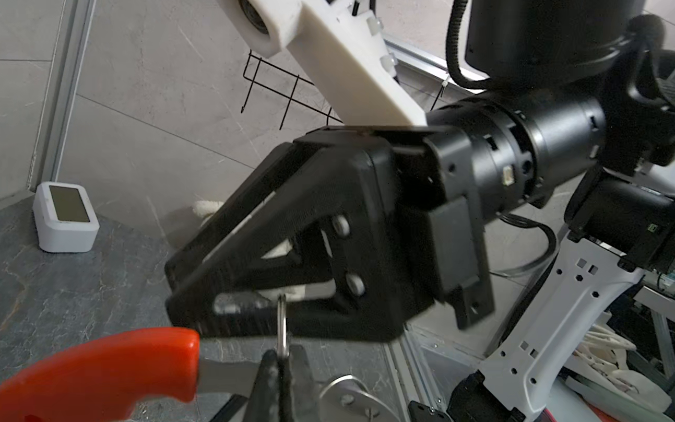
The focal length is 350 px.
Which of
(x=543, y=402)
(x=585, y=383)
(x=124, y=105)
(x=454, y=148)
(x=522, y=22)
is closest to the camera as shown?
(x=454, y=148)

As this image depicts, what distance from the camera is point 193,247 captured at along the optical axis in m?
0.128

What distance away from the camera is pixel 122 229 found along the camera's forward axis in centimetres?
62.7

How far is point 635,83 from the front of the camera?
6.68 inches

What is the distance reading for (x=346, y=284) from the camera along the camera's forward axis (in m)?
0.120

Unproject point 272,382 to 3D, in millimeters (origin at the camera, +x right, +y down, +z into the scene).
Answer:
(-15, 36, 82)

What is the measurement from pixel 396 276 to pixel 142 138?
680mm

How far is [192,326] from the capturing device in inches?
4.46

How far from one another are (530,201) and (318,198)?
0.101m

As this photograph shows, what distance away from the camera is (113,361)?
0.090 m

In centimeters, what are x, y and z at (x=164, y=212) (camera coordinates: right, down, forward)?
(-36.5, 0.2, 69.7)

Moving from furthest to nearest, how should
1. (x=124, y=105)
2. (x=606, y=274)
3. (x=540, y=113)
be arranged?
1. (x=124, y=105)
2. (x=606, y=274)
3. (x=540, y=113)

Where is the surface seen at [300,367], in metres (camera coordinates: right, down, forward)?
(-0.010, 0.035, 0.088)

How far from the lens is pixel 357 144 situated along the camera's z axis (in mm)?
116

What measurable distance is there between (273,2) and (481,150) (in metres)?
0.091

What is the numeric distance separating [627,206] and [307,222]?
0.402 metres

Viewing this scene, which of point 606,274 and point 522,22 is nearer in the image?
point 522,22

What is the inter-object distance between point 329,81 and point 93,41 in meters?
0.681

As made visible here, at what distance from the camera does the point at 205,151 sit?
26.13 inches

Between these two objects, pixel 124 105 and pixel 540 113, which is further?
pixel 124 105

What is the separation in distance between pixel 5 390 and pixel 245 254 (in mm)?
73

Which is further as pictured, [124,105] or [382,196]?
[124,105]

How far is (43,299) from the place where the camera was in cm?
42.5
